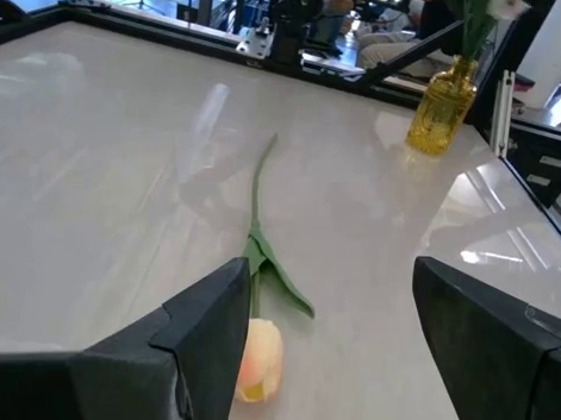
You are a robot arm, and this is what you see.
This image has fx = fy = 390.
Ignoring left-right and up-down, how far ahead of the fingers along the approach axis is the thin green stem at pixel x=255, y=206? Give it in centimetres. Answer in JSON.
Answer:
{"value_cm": 24.6}
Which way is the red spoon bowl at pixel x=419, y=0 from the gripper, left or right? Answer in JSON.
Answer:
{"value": null}
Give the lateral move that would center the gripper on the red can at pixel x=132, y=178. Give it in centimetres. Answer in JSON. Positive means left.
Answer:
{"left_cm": null}
